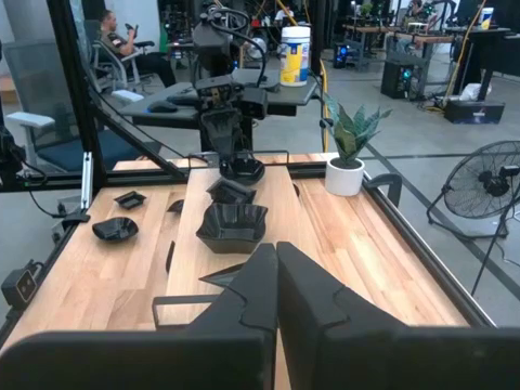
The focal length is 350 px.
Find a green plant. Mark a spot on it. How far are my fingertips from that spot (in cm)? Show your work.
Where the fingertips would meet: pixel (277, 257), depth ≈ 10.9 cm
Green plant: pixel (355, 130), depth ≈ 83.0 cm
Ahead = object depth - fingertip depth = 83.0 - 10.9 = 72.1 cm
Right of the fingertips ≈ 25.6 cm
Down from the fingertips ≈ -17.8 cm
Total distance = √(ahead² + right² + down²) = √(72.1² + 25.6² + (-17.8)²) = 78.6 cm
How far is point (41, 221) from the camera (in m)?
2.321
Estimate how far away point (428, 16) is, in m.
4.888
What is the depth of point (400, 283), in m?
0.629
